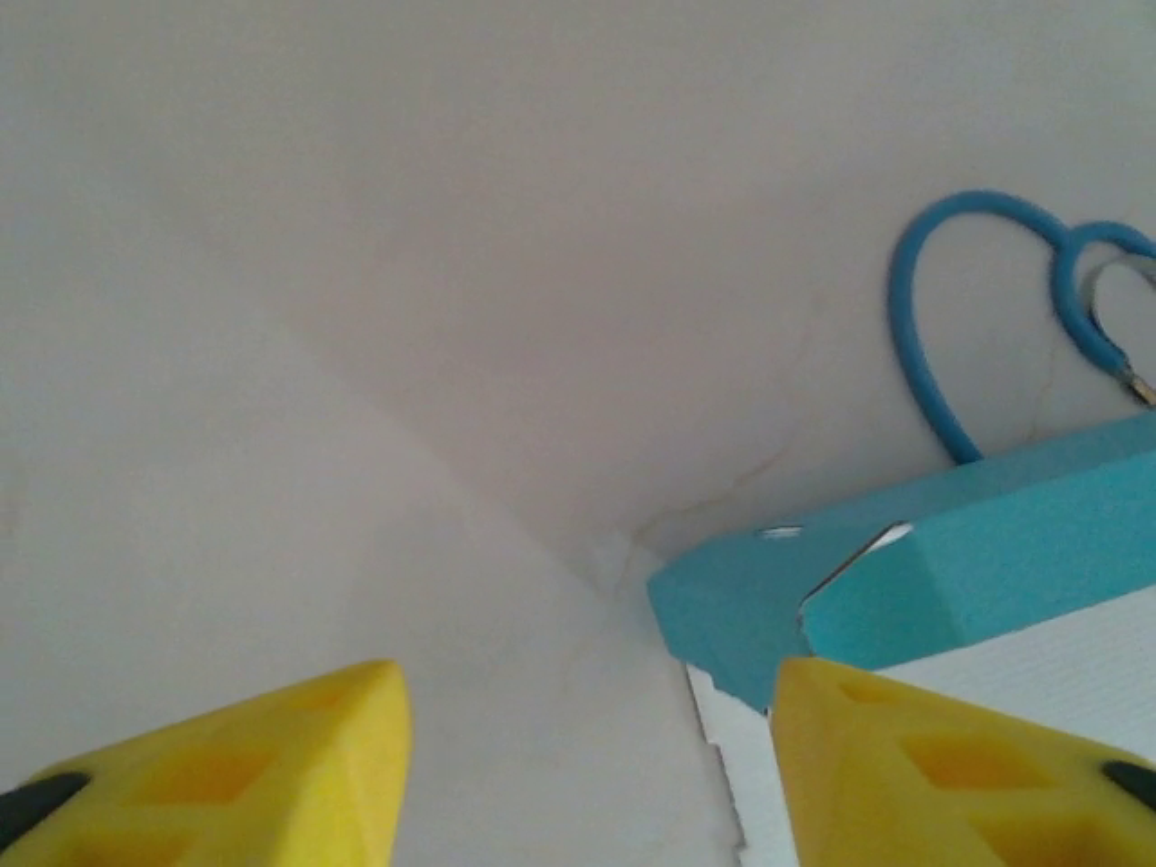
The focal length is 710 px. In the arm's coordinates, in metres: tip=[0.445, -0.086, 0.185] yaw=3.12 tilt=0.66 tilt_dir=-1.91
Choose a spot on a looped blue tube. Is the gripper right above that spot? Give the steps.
Looped blue tube: at (1066, 242)
Going straight down, the gripper lands at: (481, 612)
Gap right in the picture ≈ 0.269 m
Gap up in the picture ≈ 0.160 m
Picture right, in the arm's axes = (cos(yaw), sin(yaw)) = (cos(3.12), sin(3.12)) = (-1.000, 0.022)
Picture up, in the arm's axes = (-sin(yaw), cos(yaw)) = (-0.022, -1.000)
Move = gap right · picture right + gap up · picture up = 0.269 · (-1.000, 0.022) + 0.160 · (-0.022, -1.000) = (-0.273, -0.154) m
New position = tip + move = (0.445, -0.086) + (-0.273, -0.154) = (0.172, -0.240) m
Length of the move = √((-0.273)² + (-0.154)²) = 0.313 m
Lined up (within 0.02 m)? 0.313 ≥ 0.02, so no
